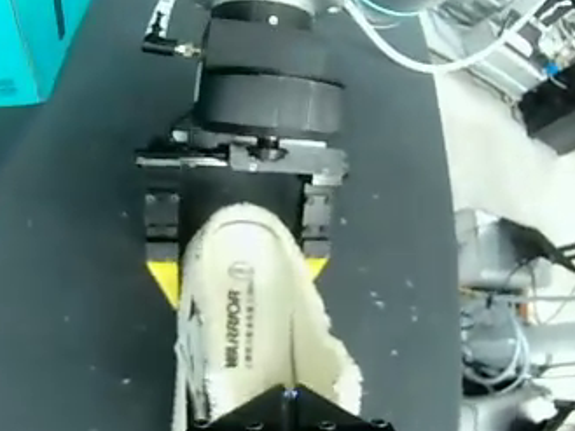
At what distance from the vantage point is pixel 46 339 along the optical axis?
0.204 m

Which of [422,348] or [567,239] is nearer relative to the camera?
[422,348]

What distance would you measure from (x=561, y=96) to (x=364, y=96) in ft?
6.330

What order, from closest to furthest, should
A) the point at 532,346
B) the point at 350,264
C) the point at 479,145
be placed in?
the point at 350,264 → the point at 532,346 → the point at 479,145

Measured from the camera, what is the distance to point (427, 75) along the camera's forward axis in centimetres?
45.2

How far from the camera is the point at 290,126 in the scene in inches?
6.46

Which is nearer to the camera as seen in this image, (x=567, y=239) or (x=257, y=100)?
(x=257, y=100)

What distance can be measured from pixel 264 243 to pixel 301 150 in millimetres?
63

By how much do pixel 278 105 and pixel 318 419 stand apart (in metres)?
0.128

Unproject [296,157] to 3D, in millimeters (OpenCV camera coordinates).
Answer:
(5, -35, 222)

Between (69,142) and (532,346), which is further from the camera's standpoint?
(532,346)

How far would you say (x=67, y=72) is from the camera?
0.877 ft

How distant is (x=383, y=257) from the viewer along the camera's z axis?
32.4 cm

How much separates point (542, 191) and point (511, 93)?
614 mm

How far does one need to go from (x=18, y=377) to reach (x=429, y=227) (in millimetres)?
386

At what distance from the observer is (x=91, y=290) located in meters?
0.227

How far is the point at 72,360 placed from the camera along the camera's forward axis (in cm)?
20.7

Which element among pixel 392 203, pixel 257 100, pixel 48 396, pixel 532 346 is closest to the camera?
pixel 257 100

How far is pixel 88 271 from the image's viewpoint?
0.230m

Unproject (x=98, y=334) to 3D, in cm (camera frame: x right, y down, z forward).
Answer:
(-13.0, 7.8, 22.0)

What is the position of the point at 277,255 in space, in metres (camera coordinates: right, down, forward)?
(-0.007, 0.026, 0.237)

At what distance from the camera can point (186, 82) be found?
0.307 meters

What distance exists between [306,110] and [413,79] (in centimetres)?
33.5
